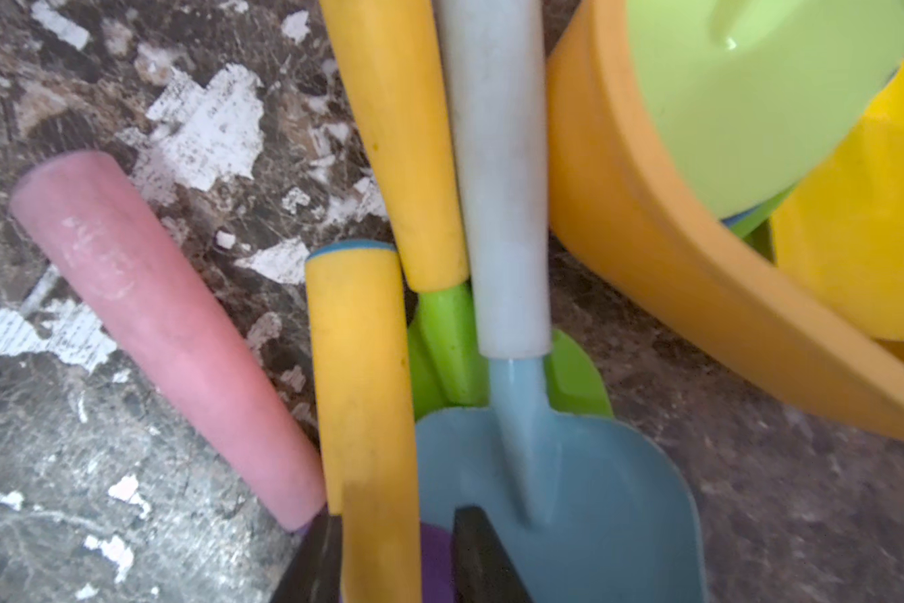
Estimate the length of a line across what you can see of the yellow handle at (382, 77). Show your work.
Real size ≈ 2.2 cm
Edges: (345, 87), (440, 64)
Size in pixels = √((440 − 345)² + (87 − 64)²) = 98 px
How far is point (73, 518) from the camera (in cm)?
12.2
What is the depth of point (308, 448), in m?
0.118
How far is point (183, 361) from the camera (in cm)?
10.9
